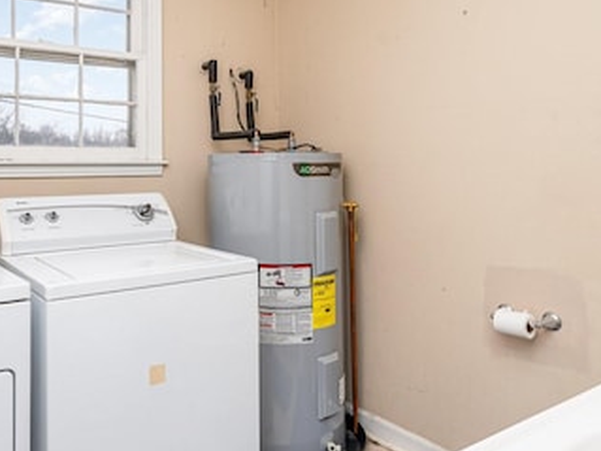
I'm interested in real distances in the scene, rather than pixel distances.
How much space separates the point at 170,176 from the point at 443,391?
147cm

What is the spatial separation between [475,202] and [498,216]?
0.32ft

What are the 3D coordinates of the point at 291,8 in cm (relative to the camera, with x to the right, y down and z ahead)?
(-6, -115, 283)

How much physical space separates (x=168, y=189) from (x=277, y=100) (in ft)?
2.69

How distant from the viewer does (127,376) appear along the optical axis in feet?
5.12

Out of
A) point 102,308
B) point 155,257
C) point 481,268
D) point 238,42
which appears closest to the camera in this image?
point 102,308

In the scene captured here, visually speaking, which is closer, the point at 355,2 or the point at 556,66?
the point at 556,66

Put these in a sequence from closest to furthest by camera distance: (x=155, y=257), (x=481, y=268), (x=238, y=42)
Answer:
(x=155, y=257), (x=481, y=268), (x=238, y=42)

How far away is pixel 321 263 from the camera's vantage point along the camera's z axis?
7.59 ft

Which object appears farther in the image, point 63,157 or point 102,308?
point 63,157

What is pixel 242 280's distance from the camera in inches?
72.2

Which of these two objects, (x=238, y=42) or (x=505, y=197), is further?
(x=238, y=42)

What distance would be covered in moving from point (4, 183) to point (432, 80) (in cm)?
179

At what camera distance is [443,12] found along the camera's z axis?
223cm

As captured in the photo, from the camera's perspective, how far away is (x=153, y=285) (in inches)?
63.0

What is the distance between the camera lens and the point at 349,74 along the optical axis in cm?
259

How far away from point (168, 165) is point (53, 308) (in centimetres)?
125

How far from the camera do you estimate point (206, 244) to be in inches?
107

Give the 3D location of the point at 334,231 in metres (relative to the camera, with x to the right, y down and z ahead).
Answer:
(0.12, 0.01, 2.36)

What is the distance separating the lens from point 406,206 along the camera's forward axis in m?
2.44

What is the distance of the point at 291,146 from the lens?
8.85ft

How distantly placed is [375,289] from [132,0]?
1.75 meters

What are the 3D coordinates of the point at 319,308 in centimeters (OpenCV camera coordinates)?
(6, 33, 232)
